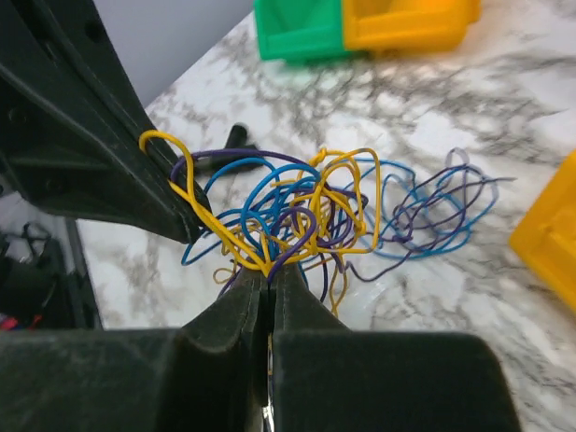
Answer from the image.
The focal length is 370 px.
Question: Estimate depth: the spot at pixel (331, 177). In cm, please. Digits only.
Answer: 34

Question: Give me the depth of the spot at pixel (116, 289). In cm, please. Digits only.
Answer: 40

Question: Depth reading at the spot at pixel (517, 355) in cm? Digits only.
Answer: 21

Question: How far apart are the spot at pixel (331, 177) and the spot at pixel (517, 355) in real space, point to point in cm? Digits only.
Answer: 20

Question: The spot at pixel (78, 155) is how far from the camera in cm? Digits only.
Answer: 14

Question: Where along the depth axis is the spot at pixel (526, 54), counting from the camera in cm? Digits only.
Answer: 31

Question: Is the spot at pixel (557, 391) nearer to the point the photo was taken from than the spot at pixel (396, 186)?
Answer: yes

